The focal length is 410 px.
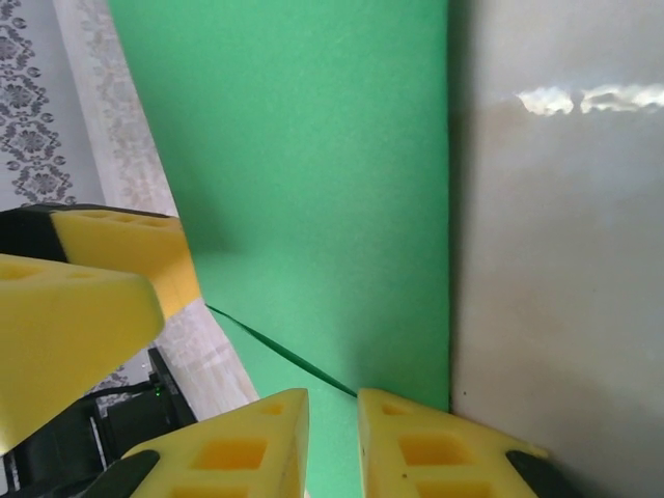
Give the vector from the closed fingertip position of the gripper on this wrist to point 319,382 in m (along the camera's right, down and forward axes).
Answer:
(-0.004, -0.002, 0.013)

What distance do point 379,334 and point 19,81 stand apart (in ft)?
2.160

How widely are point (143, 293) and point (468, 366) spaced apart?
72 mm

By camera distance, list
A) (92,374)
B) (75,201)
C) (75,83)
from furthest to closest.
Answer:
1. (75,201)
2. (75,83)
3. (92,374)

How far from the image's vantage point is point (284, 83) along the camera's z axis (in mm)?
77

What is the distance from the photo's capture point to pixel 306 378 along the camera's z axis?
0.110 m

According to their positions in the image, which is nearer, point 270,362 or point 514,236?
point 514,236

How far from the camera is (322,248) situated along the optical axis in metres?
0.086

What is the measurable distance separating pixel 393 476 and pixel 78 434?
16.25 inches

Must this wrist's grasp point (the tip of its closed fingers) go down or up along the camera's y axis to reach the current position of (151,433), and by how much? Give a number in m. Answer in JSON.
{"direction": "down", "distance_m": 0.140}

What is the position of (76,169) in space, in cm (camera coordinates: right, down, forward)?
(-37.1, -12.1, 58.4)

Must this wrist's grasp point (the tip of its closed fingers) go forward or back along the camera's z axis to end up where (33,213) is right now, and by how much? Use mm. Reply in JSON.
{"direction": "forward", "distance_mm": 38}

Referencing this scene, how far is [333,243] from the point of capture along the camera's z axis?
3.26 inches

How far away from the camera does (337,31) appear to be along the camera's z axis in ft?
0.210

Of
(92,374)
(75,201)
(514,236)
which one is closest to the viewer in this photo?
(514,236)

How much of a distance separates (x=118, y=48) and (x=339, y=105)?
0.241 m

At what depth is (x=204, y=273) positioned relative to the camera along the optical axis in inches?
5.28

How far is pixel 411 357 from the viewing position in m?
0.078

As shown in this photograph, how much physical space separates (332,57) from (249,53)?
0.076ft

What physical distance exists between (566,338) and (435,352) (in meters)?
0.024

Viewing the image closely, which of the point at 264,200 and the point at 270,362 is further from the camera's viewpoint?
the point at 270,362

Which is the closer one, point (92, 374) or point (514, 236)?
point (514, 236)

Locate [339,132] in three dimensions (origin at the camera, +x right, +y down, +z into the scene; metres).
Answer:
(0.001, -0.021, 0.071)

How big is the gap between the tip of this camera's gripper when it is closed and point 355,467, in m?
0.024

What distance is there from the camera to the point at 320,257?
3.45 inches

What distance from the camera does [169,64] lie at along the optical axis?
0.103 m

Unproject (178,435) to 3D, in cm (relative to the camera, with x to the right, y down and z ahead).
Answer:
(-2.6, 3.1, 6.9)
